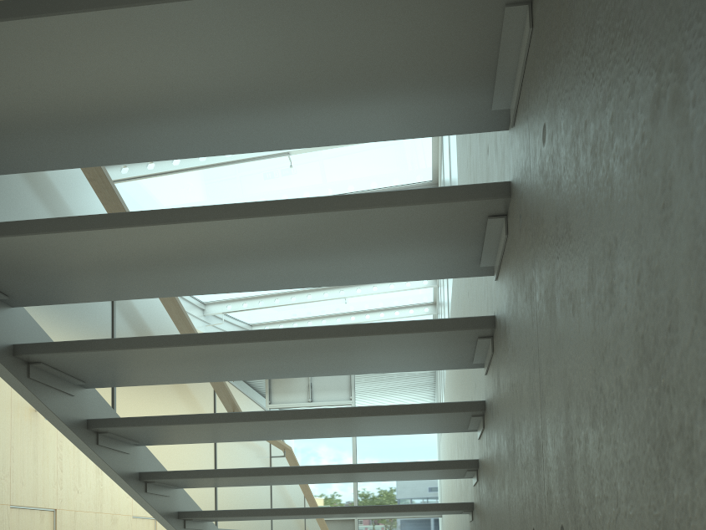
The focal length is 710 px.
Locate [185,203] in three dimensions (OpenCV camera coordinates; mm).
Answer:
(-2159, -733, 9841)

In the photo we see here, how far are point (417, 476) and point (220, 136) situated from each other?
6.48 ft

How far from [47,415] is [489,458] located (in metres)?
1.56

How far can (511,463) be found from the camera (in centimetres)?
172

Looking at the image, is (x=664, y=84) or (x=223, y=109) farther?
(x=223, y=109)

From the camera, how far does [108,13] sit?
1446 mm

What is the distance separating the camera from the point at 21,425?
25.3 feet

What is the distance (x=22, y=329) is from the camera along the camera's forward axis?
2373mm

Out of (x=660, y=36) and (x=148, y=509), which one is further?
(x=148, y=509)

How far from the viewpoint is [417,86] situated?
1655mm

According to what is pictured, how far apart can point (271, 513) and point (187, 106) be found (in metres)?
2.30

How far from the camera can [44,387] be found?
243 centimetres

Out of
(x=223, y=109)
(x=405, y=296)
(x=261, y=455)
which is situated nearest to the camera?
(x=223, y=109)

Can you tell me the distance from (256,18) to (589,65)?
2.32 feet

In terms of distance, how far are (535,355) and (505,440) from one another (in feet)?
1.99

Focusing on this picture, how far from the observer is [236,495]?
4613 millimetres

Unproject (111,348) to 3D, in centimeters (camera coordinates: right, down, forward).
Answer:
(-76, 25, 226)

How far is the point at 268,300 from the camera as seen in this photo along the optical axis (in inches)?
530

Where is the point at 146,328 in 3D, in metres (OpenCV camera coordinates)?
(-0.99, 0.29, 3.48)

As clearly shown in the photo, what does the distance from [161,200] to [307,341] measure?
7.87 metres

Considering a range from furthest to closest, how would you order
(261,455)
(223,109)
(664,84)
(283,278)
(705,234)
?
1. (261,455)
2. (283,278)
3. (223,109)
4. (664,84)
5. (705,234)

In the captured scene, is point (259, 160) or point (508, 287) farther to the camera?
point (259, 160)

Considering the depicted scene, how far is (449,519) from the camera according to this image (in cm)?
845
